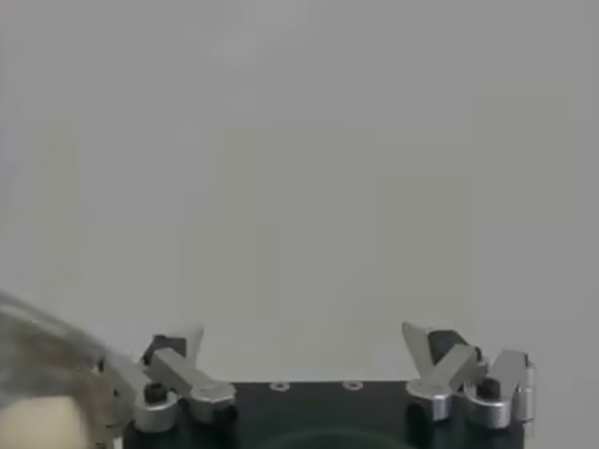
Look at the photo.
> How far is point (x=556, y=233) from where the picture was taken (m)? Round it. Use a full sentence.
Point (x=556, y=233) appears at a camera distance of 0.51 metres.
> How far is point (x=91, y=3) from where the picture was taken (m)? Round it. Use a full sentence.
Point (x=91, y=3) appears at a camera distance of 0.90 metres.
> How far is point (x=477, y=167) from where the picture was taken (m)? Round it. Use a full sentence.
Point (x=477, y=167) appears at a camera distance of 0.56 metres.
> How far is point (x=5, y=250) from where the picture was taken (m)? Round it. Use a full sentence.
Point (x=5, y=250) appears at a camera distance of 0.82 metres.
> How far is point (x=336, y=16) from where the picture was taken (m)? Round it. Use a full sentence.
Point (x=336, y=16) appears at a camera distance of 0.69 metres.
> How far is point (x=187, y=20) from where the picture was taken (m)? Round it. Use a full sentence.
Point (x=187, y=20) appears at a camera distance of 0.79 metres.
